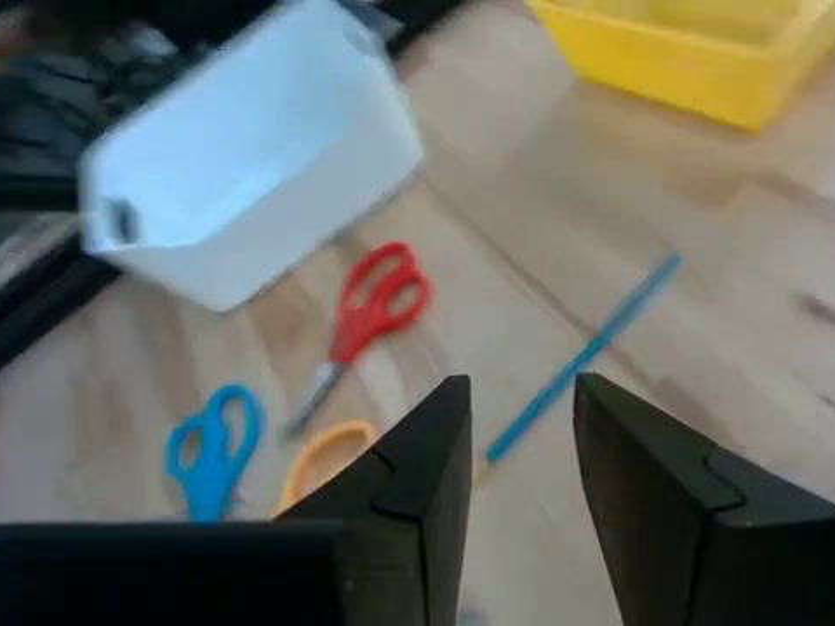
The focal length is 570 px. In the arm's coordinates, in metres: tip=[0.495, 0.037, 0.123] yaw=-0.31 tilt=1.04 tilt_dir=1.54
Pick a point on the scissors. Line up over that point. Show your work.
Scissors: at (209, 477)
Going straight down, the gripper lands at: (661, 546)
Error right in the image ≈ -0.216 m
Error up in the image ≈ 0.048 m
Image right, in the arm's axes = (cos(yaw), sin(yaw)) = (cos(-0.31), sin(-0.31)) = (0.952, -0.305)
Image up, in the arm's axes = (-sin(yaw), cos(yaw)) = (0.305, 0.952)
Move = error right × image right + error up × image up = -0.216 × (0.952, -0.305) + 0.048 × (0.305, 0.952) = (-0.191, 0.112) m
Target = tip + move = (0.495, 0.037) + (-0.191, 0.112) = (0.304, 0.149) m
Distance to move = √((-0.191)² + 0.112²) = 0.221 m
Lined up before the move (within 0.02 m)? 0.221 ≥ 0.02, so no
